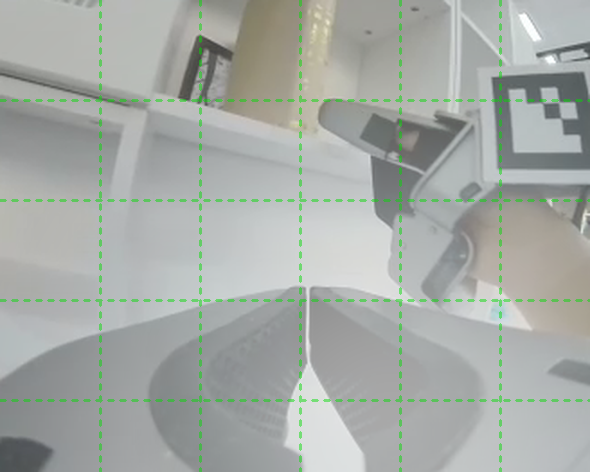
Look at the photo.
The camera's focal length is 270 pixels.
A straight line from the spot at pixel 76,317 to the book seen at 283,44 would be 52.0cm long.
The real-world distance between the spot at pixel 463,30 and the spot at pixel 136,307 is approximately 79.2cm.
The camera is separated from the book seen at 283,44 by 25.8cm.
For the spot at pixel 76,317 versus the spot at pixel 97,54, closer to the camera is the spot at pixel 97,54.
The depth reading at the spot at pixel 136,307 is 44.6cm.
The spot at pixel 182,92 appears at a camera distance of 35.3cm.
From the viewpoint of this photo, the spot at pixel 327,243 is 59.8cm away.
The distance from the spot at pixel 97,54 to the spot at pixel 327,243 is 52.4cm.
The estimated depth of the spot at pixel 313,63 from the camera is 24.5cm.
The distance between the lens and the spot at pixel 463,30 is 36.8cm.
